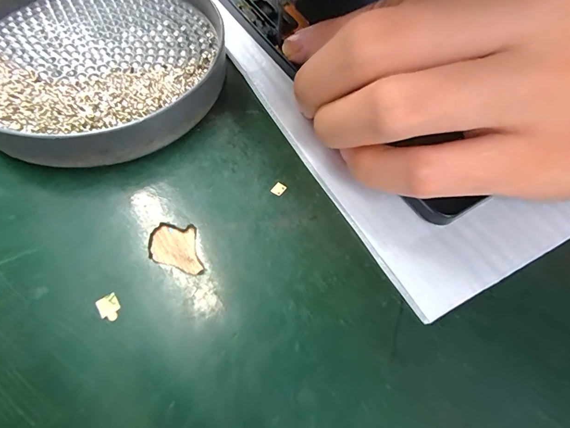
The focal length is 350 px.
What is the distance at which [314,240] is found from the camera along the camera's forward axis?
12.7 cm

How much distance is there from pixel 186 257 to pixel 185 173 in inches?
1.34

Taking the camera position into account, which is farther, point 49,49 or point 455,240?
point 49,49

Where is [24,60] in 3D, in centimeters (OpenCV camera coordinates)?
(-11.6, -6.8, 14.7)

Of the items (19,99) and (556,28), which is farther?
(19,99)

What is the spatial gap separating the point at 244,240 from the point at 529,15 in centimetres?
9.9

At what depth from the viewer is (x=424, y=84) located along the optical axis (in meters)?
0.093

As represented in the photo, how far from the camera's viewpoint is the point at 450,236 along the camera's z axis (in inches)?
5.16

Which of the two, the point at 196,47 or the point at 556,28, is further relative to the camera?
the point at 196,47

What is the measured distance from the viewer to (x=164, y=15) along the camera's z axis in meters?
0.170

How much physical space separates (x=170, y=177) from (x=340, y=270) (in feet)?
0.235

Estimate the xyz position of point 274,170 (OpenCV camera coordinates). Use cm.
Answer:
(-0.4, -1.7, 14.0)

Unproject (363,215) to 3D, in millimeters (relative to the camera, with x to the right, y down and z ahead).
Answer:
(29, 0, 135)

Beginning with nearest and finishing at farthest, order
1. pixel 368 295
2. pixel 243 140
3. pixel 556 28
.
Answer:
pixel 556 28 → pixel 368 295 → pixel 243 140

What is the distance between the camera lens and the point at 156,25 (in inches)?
6.54

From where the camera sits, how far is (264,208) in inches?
5.16

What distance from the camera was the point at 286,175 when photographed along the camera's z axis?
0.459 feet

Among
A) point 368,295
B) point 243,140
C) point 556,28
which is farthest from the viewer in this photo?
point 243,140

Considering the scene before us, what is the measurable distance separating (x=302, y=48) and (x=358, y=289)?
0.105m

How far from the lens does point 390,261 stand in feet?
0.414

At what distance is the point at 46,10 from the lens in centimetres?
16.4

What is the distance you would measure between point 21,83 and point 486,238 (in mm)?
191
